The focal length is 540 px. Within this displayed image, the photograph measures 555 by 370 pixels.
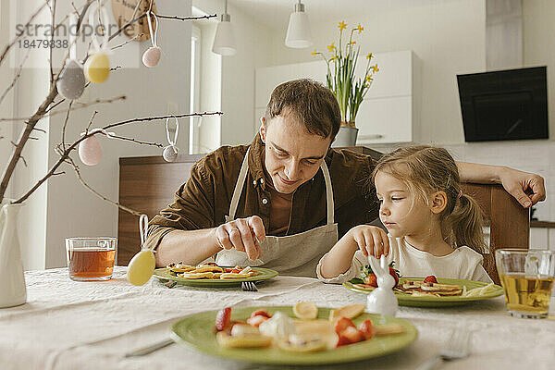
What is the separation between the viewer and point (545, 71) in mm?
3846

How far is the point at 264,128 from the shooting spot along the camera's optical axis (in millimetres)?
1533

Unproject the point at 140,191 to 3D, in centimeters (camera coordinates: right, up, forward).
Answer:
(-64, -3, 249)

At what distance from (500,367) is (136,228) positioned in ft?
6.94

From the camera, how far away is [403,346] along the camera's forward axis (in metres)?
0.53

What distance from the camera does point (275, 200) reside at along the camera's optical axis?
1638mm

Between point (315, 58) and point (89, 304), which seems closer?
point (89, 304)

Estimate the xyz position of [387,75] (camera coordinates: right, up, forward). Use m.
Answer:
(0.90, 0.90, 4.39)

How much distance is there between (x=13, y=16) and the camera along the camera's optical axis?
2.10 meters

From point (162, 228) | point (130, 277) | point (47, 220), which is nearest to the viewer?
point (130, 277)

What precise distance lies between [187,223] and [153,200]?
1.02 meters

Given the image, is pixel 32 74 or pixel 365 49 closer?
pixel 32 74

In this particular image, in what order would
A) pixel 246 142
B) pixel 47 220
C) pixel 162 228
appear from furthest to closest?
pixel 246 142 → pixel 47 220 → pixel 162 228

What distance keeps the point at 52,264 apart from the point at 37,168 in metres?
0.38

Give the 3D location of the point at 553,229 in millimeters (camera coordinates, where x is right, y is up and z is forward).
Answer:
(1859, -302, 3619)

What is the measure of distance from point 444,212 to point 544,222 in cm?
260

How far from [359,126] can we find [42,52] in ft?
9.35

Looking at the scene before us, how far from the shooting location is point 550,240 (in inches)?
142

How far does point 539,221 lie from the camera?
3645mm

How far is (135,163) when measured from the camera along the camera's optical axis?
8.12ft

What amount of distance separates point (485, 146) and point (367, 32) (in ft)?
4.84

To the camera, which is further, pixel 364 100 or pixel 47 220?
pixel 364 100

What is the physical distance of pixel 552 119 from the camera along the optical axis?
4.15 meters
